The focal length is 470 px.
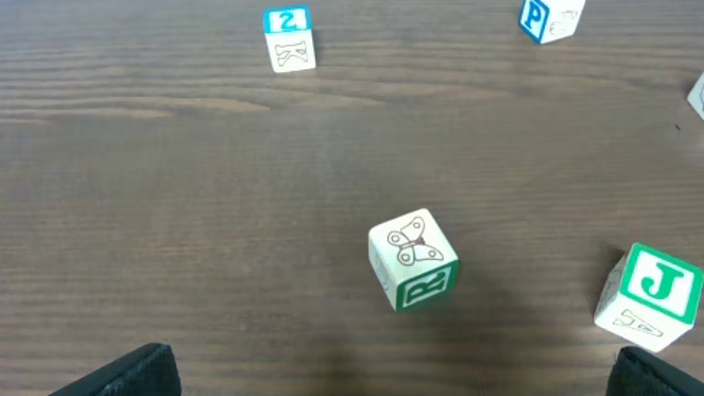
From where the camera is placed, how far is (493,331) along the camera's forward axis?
8.10 inches

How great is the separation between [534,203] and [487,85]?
0.323 feet

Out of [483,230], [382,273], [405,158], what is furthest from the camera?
[405,158]

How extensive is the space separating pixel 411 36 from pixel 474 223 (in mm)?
169

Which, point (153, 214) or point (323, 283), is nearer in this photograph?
point (323, 283)

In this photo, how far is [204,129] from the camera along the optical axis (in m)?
0.30

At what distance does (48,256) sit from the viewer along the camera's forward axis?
24.6 cm

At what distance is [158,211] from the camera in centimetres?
25.9

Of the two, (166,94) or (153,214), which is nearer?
(153,214)

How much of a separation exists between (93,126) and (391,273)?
8.70 inches

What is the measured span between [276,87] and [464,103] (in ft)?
0.41

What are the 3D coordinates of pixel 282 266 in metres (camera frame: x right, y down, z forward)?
(-0.034, 0.034, 0.234)

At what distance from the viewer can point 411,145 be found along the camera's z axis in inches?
10.96

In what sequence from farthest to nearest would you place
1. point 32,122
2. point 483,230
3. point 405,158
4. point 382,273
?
point 32,122
point 405,158
point 483,230
point 382,273

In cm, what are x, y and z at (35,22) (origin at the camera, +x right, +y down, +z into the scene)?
(-24.3, -13.5, 38.0)

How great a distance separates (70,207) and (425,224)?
0.636 feet

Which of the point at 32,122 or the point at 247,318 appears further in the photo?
the point at 32,122

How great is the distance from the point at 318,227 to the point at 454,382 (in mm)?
101

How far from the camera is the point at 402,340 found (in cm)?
20.7

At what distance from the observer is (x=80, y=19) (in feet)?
1.24

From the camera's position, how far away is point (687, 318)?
0.565 ft

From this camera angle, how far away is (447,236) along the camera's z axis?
23.8 centimetres

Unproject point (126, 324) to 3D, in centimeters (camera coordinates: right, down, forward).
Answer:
(-10.2, 5.8, 22.1)
